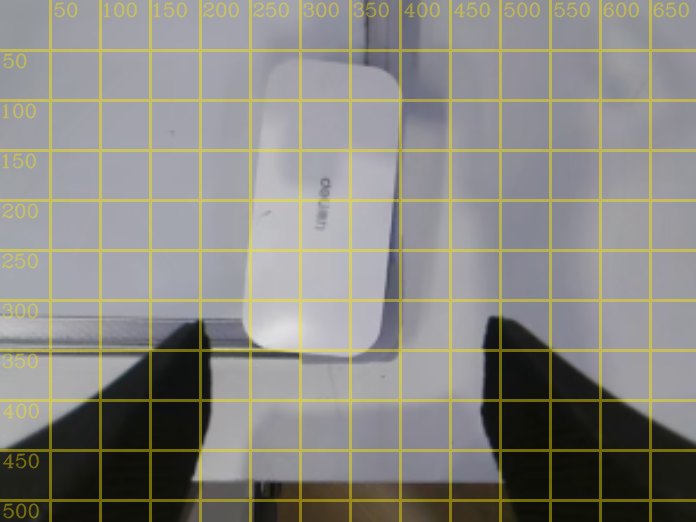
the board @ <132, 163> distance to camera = 26.2 cm
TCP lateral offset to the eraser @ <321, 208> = 0.8 cm left
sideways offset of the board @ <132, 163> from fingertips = 10.1 cm left
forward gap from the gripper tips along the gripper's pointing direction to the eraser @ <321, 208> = 11.9 cm
